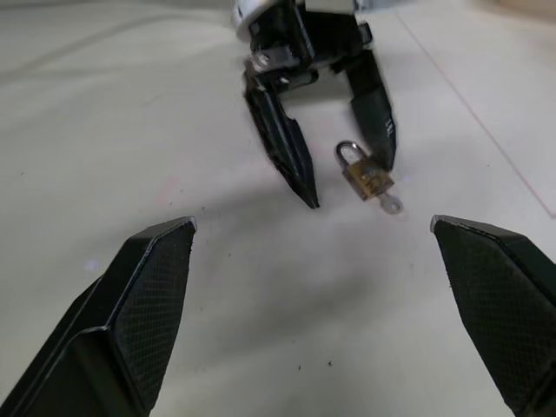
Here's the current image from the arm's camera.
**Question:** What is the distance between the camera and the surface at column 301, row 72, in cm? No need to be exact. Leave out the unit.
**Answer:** 18

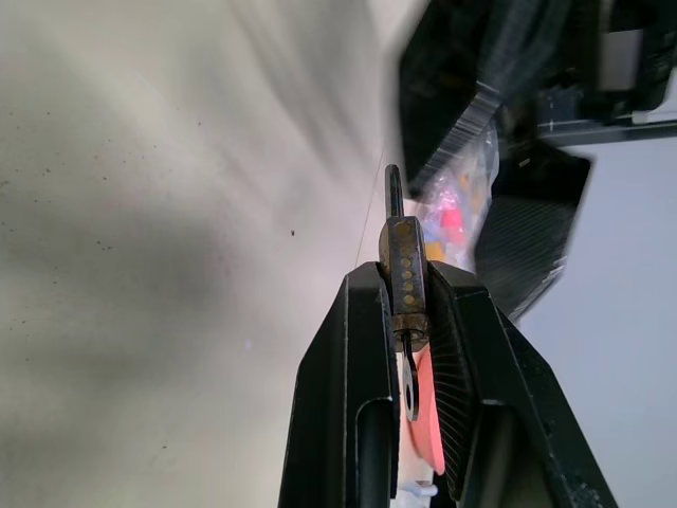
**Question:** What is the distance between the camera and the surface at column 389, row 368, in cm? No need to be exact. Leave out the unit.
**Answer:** 6

